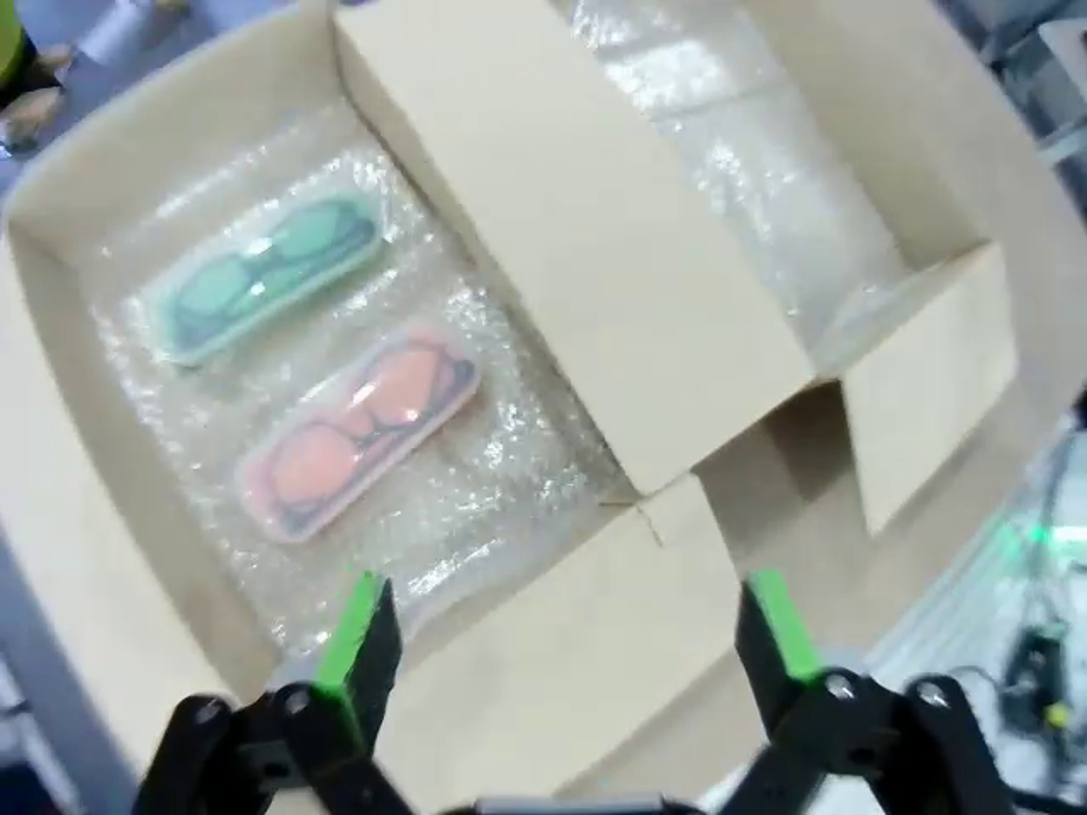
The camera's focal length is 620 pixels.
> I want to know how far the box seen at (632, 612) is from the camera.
about 31.5 centimetres
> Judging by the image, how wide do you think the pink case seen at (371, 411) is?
about 7.0 centimetres
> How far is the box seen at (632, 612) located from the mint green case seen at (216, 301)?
about 32.6 centimetres
